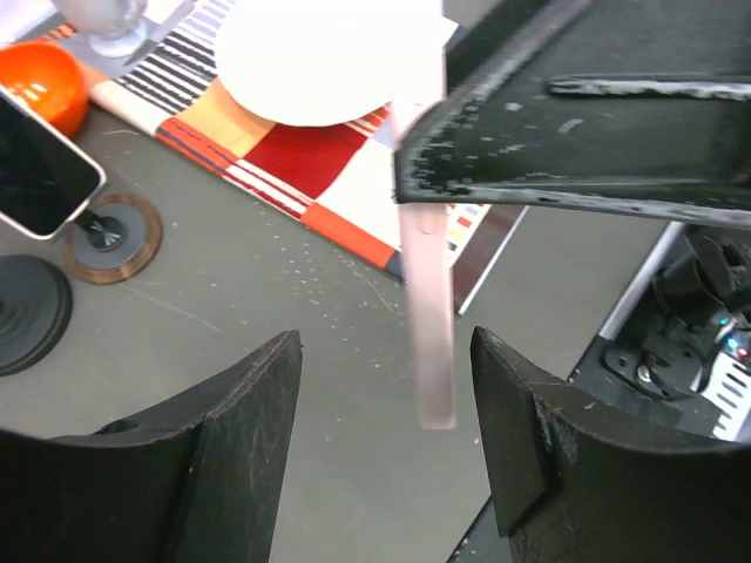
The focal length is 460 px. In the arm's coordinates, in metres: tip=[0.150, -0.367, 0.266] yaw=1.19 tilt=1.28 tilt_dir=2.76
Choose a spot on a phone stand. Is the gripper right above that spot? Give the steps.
Phone stand: at (115, 241)
Where the gripper would land: (387, 424)
Error right in the picture ≈ -0.254 m
Error up in the picture ≈ 0.160 m
Picture right, in the arm's axes = (cos(yaw), sin(yaw)) = (cos(1.19), sin(1.19)) = (0.372, 0.928)
Picture up, in the arm's axes = (-sin(yaw), cos(yaw)) = (-0.928, 0.372)
Move = error right × picture right + error up × picture up = -0.254 × (0.372, 0.928) + 0.160 × (-0.928, 0.372) = (-0.243, -0.176) m
Target = tip + move = (0.150, -0.367) + (-0.243, -0.176) = (-0.093, -0.543) m
Length of the move = √((-0.243)² + (-0.176)²) = 0.300 m
Lined up (within 0.02 m)? 0.300 ≥ 0.02, so no
